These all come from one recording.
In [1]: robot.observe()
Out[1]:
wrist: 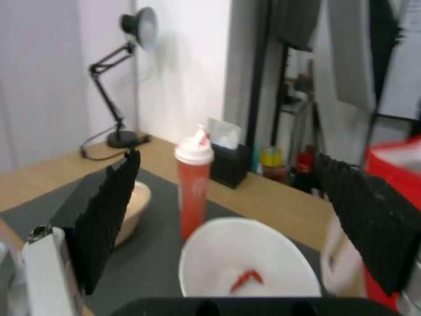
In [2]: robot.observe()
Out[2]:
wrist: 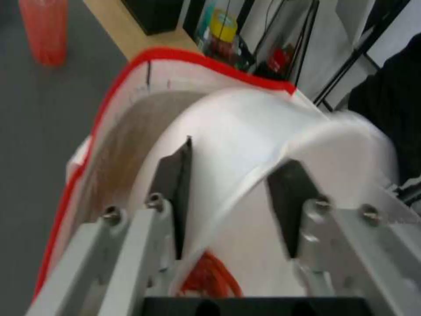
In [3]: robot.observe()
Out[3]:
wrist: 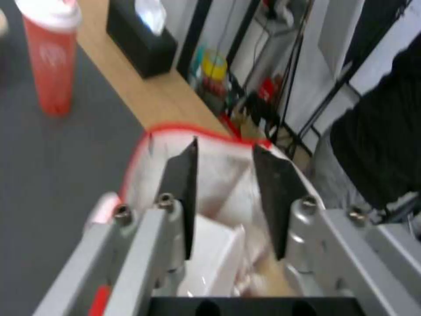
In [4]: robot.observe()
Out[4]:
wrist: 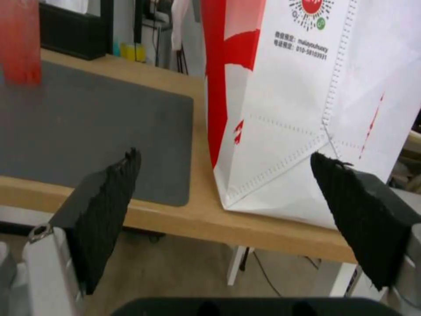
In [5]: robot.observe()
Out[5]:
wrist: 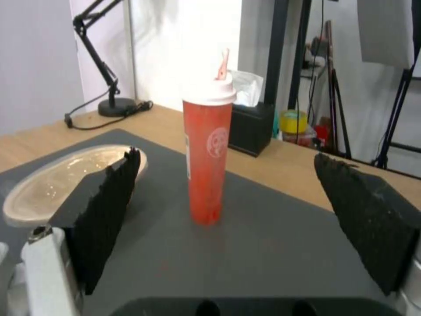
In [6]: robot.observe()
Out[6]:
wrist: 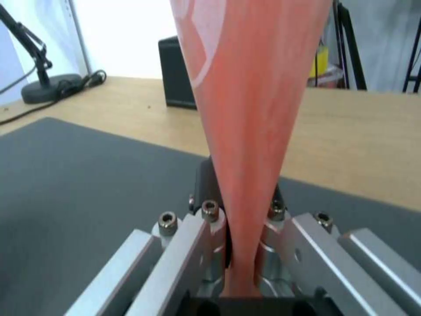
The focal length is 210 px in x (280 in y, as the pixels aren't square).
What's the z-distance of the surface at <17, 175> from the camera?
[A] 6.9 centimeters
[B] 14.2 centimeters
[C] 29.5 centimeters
[C] 29.5 centimeters
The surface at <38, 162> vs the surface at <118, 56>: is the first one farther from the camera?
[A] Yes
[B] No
[B] No
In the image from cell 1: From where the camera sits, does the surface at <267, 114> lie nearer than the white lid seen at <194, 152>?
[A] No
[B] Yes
[A] No
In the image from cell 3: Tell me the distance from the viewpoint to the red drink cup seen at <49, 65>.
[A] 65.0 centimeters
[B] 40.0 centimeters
[B] 40.0 centimeters
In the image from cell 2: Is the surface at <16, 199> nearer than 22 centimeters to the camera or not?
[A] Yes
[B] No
[B] No
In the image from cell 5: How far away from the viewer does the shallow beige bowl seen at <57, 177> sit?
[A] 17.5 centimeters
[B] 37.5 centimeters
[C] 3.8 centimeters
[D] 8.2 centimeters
[B] 37.5 centimeters
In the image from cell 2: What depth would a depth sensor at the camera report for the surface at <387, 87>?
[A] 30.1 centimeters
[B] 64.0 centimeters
[B] 64.0 centimeters
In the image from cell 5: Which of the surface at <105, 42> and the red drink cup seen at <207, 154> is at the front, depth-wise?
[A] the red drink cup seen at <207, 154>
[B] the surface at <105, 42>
[A] the red drink cup seen at <207, 154>
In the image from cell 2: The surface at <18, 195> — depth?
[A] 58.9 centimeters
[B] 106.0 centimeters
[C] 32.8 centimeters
[C] 32.8 centimeters
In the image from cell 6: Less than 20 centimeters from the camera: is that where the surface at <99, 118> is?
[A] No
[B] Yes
[A] No
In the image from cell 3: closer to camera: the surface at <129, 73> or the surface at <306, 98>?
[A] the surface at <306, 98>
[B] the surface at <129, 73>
[B] the surface at <129, 73>
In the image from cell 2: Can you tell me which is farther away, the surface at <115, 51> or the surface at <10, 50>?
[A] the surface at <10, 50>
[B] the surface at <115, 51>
[B] the surface at <115, 51>
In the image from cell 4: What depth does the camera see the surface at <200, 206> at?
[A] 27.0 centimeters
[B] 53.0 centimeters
[A] 27.0 centimeters
